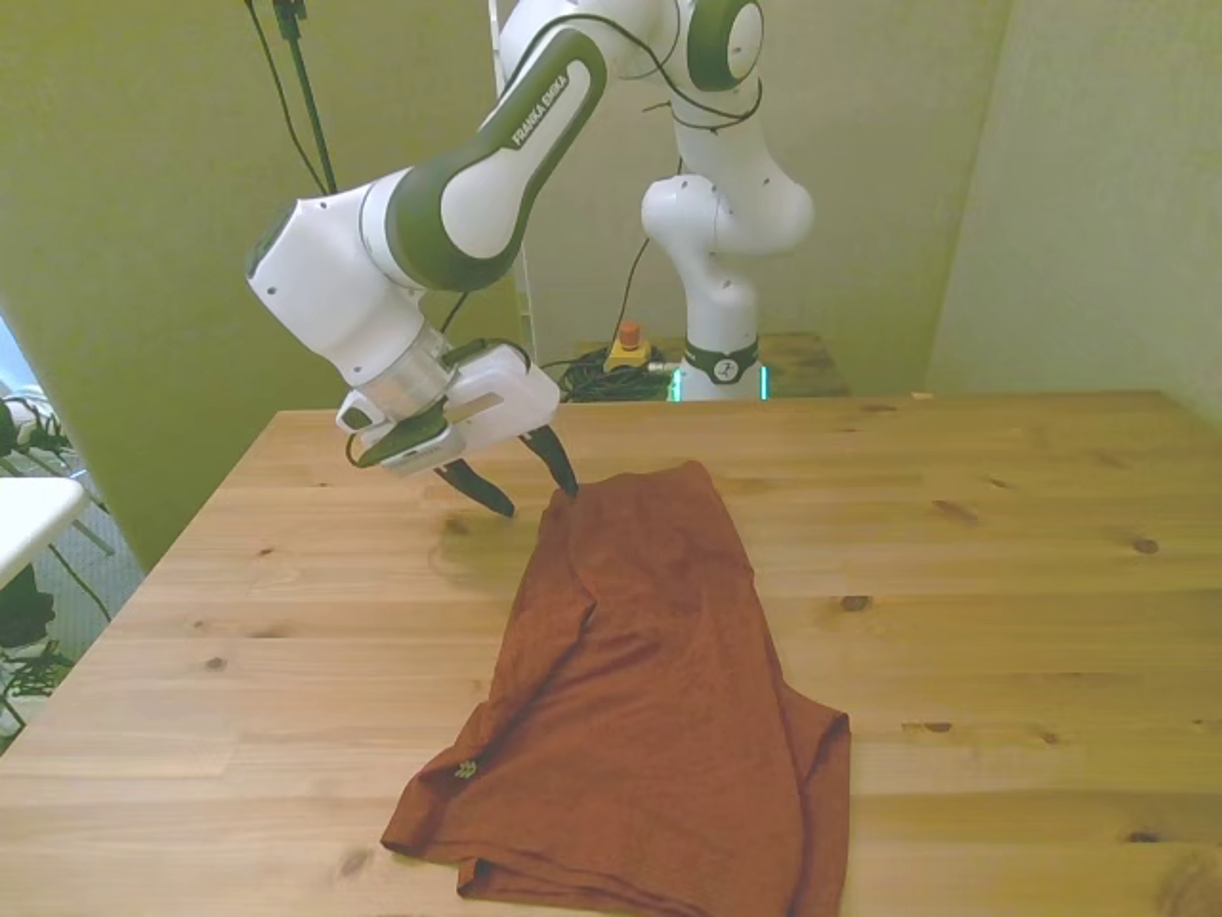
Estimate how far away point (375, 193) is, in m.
0.59
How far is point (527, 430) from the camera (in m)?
0.68
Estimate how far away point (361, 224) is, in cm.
60.6
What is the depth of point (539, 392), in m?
0.65
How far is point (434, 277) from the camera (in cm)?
56.0
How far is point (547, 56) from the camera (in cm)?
59.9
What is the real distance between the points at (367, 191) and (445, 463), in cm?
25.7
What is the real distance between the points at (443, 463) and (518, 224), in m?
0.26
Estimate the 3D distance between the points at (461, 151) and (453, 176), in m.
0.03
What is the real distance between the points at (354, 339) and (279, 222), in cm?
9.9
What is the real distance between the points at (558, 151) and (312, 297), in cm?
22.5
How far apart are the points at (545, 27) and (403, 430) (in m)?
0.37
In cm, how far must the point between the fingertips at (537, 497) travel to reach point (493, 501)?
4.6
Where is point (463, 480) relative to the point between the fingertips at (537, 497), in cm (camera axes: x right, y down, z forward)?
-7.3, -1.8, -2.0
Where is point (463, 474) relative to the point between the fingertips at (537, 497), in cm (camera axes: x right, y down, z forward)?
-7.2, -2.4, -2.4
